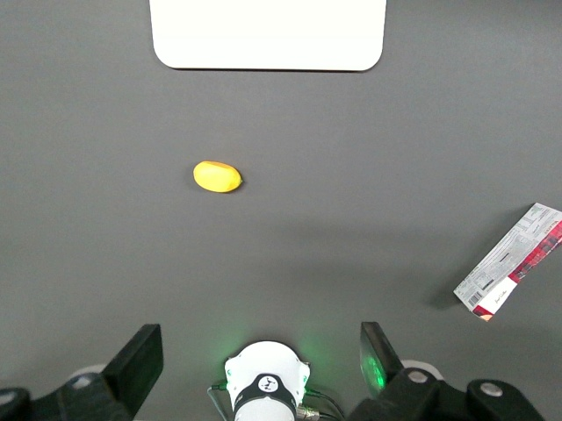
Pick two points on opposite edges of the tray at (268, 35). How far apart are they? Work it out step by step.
Real size ≈ 36.5 cm
Opposite edges: (153, 35), (383, 35)
Size in pixels = 383 - 153 = 230 px
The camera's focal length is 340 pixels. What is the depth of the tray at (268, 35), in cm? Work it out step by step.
Depth = focal length * real size / size in pixels = 340 * 36.5 / 230 = 54.0 cm
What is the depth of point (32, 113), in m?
0.583
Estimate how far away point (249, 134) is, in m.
0.589
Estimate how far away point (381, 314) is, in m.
0.689
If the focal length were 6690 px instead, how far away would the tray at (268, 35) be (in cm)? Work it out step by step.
Depth = focal length * real size / size in pixels = 6690 * 36.5 / 230 = 1061.7 cm
